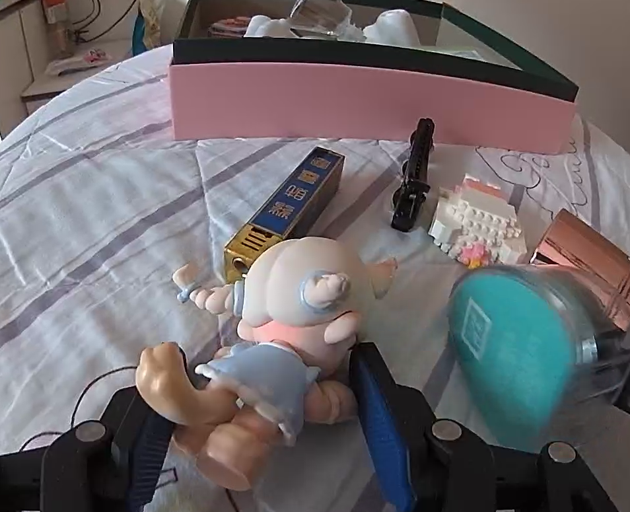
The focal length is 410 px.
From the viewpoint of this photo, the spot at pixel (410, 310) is 14.7 cm away.
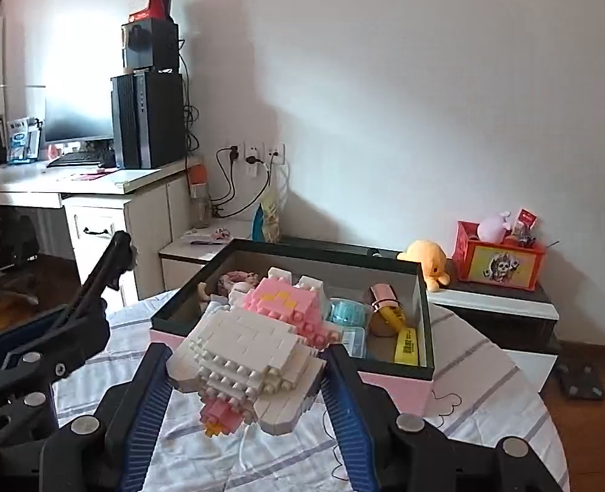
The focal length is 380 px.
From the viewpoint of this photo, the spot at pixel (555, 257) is 138.1 cm away.
